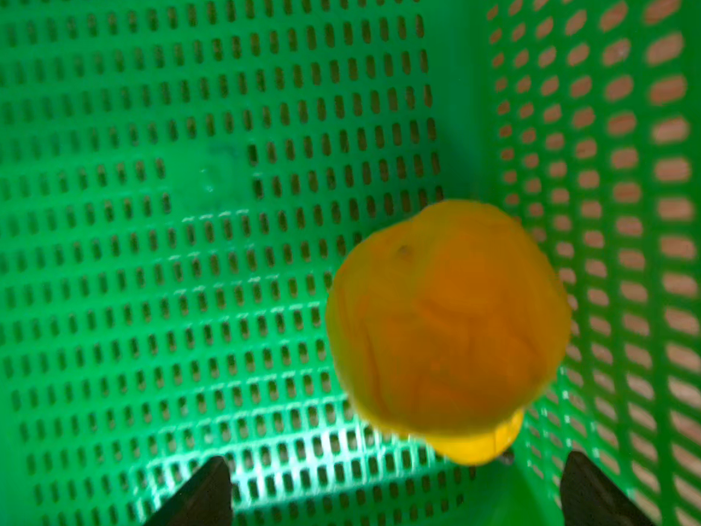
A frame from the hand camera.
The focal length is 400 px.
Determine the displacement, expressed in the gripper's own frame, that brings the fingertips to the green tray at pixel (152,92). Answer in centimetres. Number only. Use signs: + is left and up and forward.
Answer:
8.7, 6.9, 8.5
